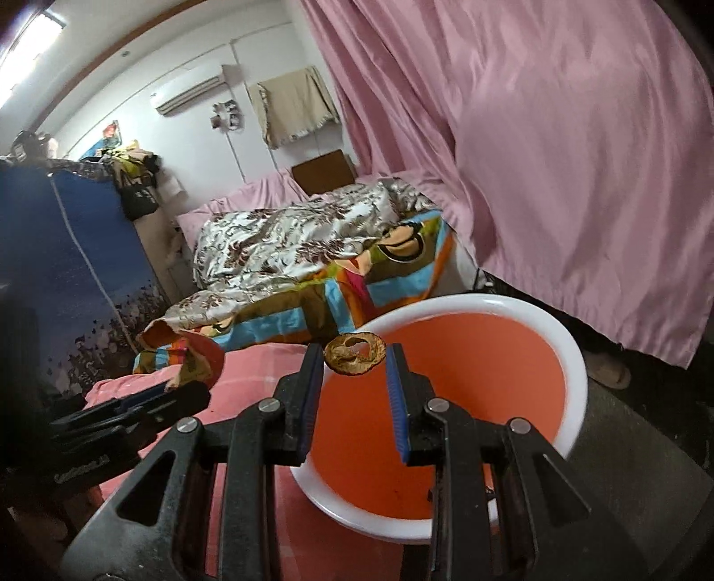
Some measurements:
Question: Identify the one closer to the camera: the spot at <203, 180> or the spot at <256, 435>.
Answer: The spot at <256, 435>.

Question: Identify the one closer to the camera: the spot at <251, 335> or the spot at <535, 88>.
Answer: The spot at <535, 88>.

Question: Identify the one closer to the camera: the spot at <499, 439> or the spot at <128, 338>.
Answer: The spot at <499, 439>.

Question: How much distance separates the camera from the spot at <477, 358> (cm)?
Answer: 30.4 cm.

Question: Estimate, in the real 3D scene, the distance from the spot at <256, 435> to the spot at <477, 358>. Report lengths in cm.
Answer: 30.4 cm.

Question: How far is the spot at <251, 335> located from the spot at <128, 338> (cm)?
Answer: 105.5 cm.

